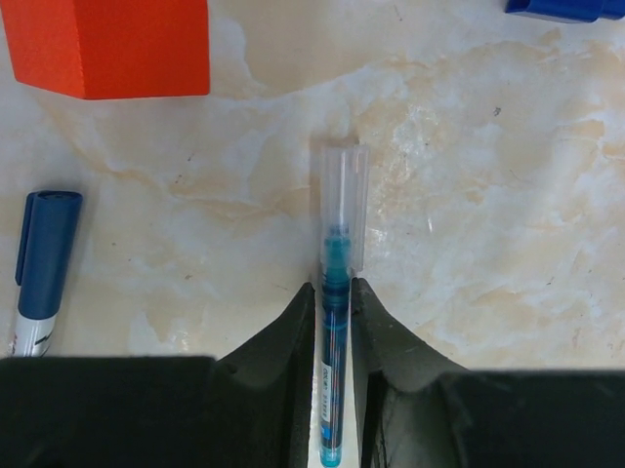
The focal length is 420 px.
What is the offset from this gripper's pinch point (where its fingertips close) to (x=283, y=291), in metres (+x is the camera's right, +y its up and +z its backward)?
(-0.018, -0.001, -0.002)

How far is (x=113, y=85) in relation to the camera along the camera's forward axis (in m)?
0.098

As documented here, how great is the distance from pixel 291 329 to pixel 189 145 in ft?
0.207

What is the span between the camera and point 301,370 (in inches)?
3.41

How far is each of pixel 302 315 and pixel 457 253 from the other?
0.244ft

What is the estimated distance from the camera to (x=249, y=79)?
12.0 centimetres

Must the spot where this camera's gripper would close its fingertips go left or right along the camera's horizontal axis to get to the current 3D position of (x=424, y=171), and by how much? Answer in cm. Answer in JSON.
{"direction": "right", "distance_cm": 2.9}

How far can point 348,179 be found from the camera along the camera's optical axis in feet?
0.445

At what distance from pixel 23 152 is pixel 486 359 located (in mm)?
184

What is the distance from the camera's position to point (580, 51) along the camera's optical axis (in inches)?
5.03

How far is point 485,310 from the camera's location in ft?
0.550

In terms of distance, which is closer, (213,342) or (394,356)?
(394,356)

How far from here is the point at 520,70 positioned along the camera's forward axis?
12.8 cm

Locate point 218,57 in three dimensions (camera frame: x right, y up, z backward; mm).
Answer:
(-26, 48, -116)

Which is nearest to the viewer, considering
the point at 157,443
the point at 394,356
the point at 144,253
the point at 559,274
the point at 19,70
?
the point at 157,443

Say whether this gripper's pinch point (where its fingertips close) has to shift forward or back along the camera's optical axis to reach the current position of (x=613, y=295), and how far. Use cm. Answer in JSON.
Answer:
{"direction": "forward", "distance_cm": 2.5}

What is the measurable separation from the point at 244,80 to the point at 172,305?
79mm

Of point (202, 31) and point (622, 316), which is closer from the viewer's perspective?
point (202, 31)

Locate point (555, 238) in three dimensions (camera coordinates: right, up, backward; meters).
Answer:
(0.094, -0.002, -0.157)

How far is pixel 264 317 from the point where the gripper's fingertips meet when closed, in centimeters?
2.8

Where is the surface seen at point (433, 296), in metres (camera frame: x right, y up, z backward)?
(0.047, -0.024, -0.161)

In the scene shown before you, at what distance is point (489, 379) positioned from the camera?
0.033 meters

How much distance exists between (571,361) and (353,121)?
6.09 inches

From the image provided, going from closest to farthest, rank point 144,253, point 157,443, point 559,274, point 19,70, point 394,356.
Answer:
point 157,443 < point 394,356 < point 19,70 < point 144,253 < point 559,274

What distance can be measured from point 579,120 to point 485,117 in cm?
3.5

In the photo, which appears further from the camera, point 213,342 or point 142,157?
point 213,342

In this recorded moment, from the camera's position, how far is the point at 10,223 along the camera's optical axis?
129mm
